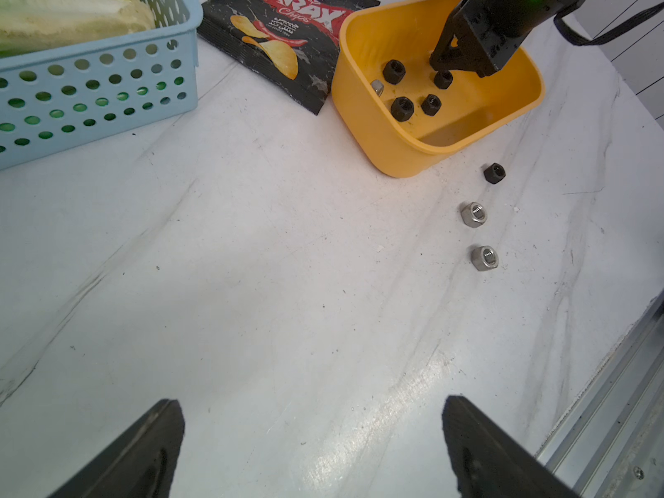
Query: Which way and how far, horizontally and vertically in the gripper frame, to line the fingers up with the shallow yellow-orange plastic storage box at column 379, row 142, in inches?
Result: right by 3.0 in, then up by 2.0 in
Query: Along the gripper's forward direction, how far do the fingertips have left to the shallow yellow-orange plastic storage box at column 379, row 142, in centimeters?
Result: around 22.5 cm
